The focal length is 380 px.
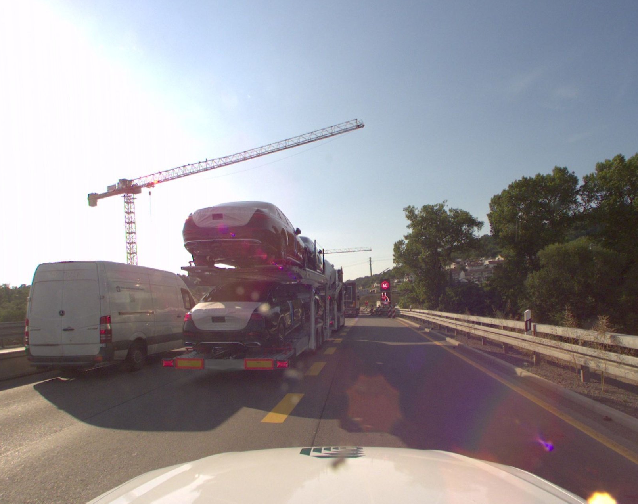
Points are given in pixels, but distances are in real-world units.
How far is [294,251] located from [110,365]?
4836 mm

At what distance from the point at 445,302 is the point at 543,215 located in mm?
23211

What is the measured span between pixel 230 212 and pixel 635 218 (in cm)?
7419

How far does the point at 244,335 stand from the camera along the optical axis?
682cm

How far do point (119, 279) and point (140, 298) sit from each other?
2.63 feet

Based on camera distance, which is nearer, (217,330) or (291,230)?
(217,330)

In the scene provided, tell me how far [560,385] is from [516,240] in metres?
77.2

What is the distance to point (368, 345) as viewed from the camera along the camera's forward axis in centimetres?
1308

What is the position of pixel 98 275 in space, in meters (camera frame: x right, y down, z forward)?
(-4.69, 0.52, 8.29)

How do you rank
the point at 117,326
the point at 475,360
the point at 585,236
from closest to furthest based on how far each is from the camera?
1. the point at 117,326
2. the point at 475,360
3. the point at 585,236

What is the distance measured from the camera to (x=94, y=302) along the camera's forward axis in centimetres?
798

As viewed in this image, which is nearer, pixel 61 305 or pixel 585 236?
pixel 61 305

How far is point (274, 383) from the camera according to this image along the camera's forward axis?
711 centimetres

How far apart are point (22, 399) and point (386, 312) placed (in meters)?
43.3

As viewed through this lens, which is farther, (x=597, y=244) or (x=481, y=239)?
(x=481, y=239)

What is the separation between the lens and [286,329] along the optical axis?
400 inches

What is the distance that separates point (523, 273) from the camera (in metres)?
71.6

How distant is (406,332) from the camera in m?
18.6

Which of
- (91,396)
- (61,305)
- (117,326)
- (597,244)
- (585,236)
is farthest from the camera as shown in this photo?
(597,244)

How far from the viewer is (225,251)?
8.19 metres

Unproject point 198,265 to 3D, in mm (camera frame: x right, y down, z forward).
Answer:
(-2394, 282, 7699)

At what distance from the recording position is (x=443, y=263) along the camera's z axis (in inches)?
3079

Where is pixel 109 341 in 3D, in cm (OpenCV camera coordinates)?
(-452, 192, 822)
